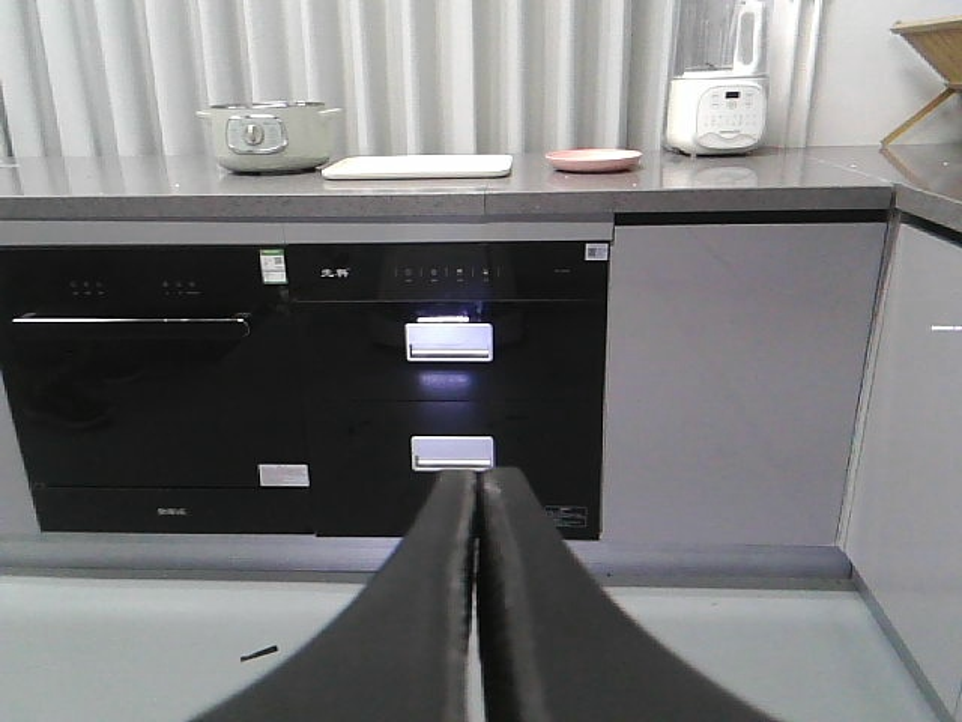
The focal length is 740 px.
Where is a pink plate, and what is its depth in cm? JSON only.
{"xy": [586, 158], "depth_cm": 159.2}
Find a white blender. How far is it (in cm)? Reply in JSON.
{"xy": [719, 81], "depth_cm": 160.3}
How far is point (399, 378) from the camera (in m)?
1.437
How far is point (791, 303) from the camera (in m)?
1.332
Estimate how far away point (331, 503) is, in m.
1.548
